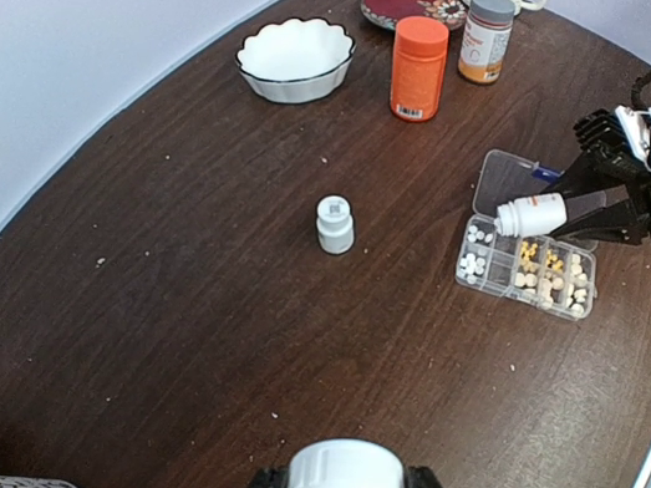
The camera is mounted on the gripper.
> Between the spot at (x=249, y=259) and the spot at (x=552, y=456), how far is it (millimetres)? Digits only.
309
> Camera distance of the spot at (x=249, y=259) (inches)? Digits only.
14.8
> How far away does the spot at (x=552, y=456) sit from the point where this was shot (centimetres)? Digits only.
26.8
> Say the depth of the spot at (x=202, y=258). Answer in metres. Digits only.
0.379
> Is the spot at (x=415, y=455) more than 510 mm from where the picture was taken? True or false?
false
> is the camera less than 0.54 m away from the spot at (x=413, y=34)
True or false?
true
